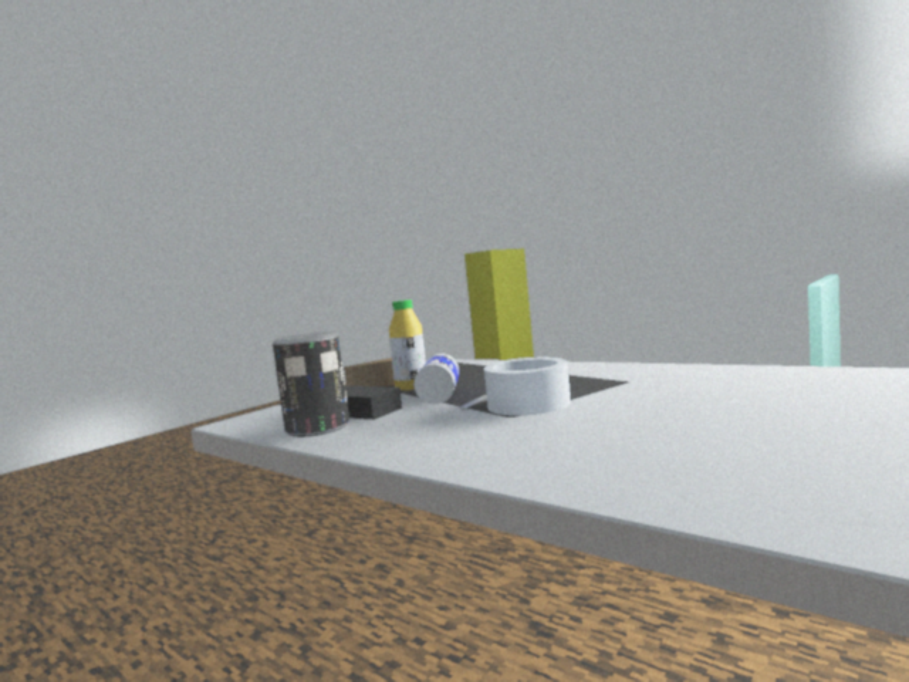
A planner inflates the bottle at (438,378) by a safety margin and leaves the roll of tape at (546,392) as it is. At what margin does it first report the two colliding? 0.052 m
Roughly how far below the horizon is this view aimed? 6 deg
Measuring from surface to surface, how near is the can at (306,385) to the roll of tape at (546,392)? 0.164 m
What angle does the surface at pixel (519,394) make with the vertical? 0 deg
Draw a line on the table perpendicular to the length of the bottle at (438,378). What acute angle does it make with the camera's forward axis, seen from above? 86 deg
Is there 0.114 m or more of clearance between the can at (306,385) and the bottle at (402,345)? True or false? true
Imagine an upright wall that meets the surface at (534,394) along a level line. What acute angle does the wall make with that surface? 0 deg
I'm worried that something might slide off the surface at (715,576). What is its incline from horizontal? 90 deg
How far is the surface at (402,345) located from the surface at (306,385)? 0.231 m
